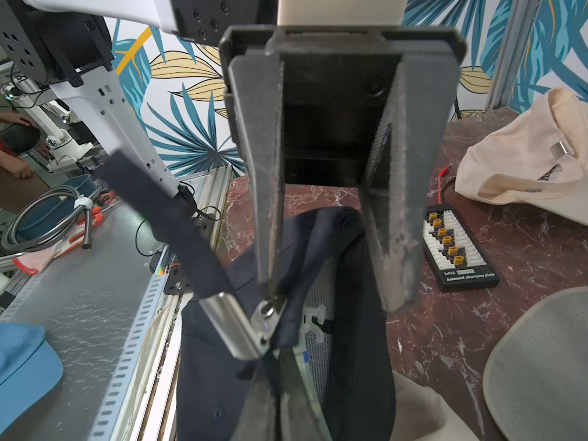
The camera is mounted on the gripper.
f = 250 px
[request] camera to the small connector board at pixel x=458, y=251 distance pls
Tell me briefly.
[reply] The camera is 38.6 cm from the small connector board at pixel x=458, y=251.
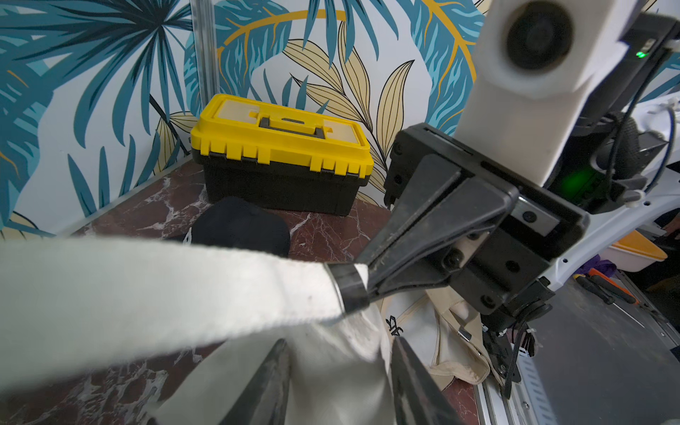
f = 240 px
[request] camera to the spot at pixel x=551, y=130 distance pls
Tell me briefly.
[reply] The camera is 10.1 cm from the spot at pixel x=551, y=130.
